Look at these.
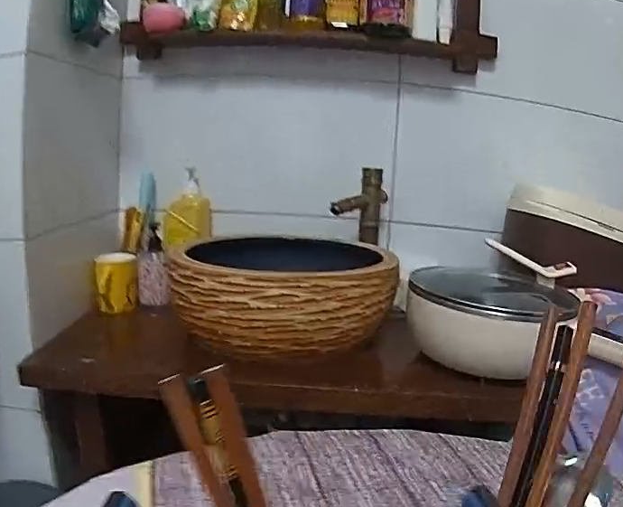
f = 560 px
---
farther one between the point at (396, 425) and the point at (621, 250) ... the point at (621, 250)
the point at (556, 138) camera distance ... 43.9 inches
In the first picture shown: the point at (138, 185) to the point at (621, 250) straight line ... 38.7 inches
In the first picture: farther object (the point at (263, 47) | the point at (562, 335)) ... the point at (263, 47)
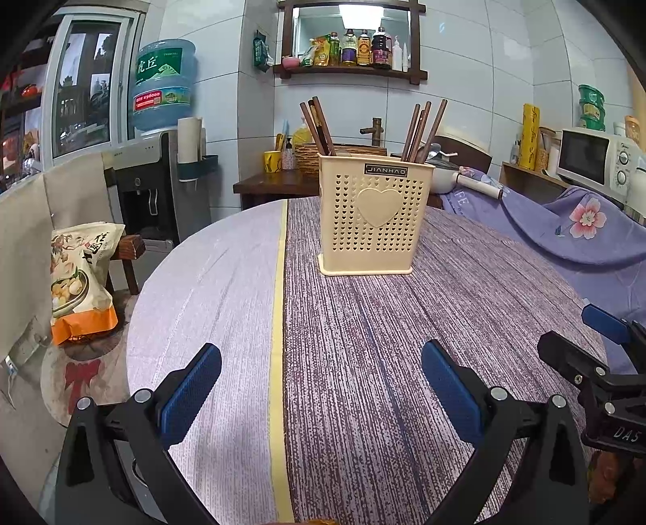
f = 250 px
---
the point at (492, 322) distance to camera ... 9.6 inches
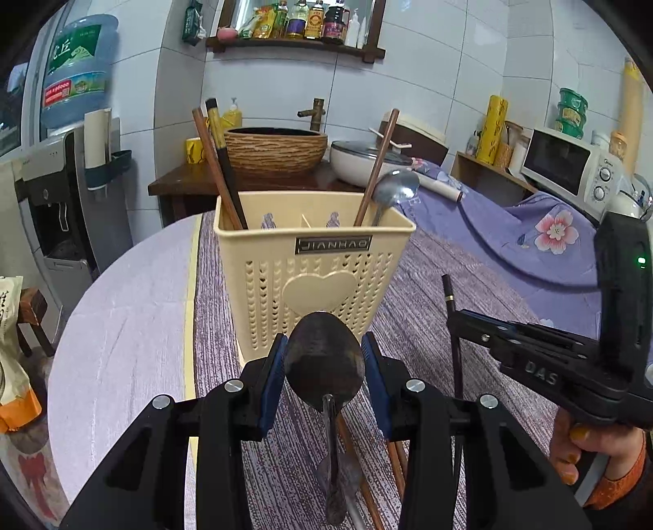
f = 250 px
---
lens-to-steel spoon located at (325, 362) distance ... 3.9 inches
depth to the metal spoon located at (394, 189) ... 8.1 inches
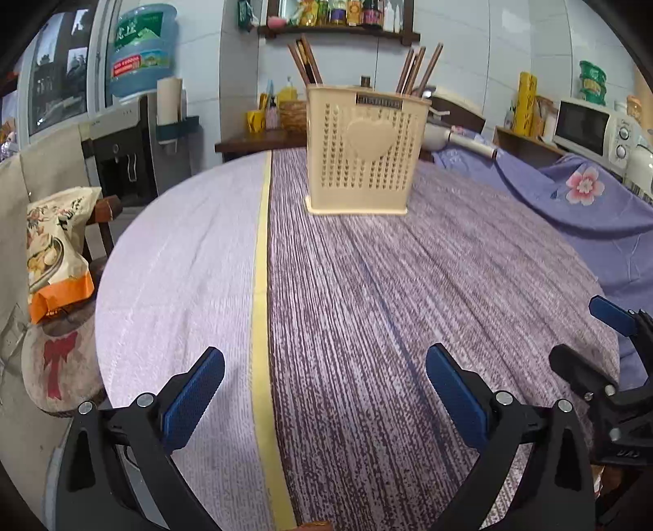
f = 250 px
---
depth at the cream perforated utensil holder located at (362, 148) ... 9.8 inches
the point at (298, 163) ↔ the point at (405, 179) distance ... 10.5 inches
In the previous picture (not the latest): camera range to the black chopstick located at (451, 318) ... 6.7 inches
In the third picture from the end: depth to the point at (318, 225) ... 19.3 inches
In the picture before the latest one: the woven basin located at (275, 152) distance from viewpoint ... 25.8 inches
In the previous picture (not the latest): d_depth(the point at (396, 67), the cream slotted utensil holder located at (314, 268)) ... 25.0 inches
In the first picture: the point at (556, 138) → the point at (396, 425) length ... 29.4 inches
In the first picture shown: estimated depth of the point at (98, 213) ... 41.6 inches
